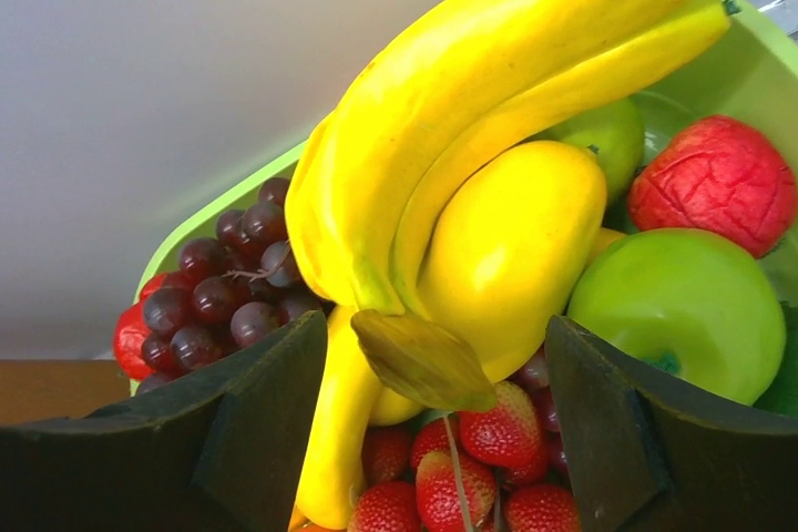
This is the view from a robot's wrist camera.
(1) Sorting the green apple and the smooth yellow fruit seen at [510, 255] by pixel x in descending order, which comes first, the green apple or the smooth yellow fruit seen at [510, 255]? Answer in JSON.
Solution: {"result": "the green apple"}
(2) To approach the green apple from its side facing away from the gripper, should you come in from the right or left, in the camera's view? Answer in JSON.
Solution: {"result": "right"}
